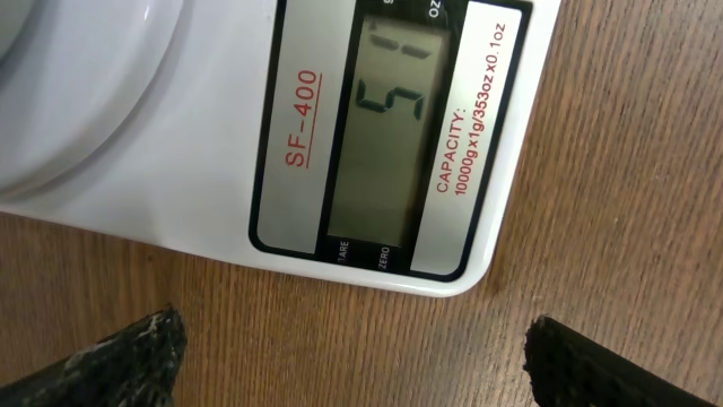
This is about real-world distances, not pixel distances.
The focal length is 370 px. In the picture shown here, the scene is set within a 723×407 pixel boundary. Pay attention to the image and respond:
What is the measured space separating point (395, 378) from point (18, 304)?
0.460ft

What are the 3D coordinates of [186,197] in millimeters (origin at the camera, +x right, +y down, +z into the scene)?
(-44, -2, 91)

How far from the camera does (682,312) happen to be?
0.105 metres

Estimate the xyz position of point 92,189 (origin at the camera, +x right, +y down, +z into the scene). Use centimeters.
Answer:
(-6.8, -0.4, 9.2)

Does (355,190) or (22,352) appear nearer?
(355,190)

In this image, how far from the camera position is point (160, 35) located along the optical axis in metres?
0.077

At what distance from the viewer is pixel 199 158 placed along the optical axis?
89 mm

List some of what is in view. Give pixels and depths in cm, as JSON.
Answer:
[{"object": "lit display", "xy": [390, 136], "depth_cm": 8.8}]

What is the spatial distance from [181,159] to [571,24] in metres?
0.104

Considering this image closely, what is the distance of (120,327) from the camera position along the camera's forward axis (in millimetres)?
130

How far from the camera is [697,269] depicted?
0.334ft

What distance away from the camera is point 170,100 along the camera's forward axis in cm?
8.6

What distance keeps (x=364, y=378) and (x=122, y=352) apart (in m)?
0.076

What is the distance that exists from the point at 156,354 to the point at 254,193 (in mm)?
42

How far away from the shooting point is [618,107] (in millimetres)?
96

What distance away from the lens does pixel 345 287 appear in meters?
0.116

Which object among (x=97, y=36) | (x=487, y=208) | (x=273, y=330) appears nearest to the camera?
(x=97, y=36)

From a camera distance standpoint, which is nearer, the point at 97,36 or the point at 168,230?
the point at 97,36
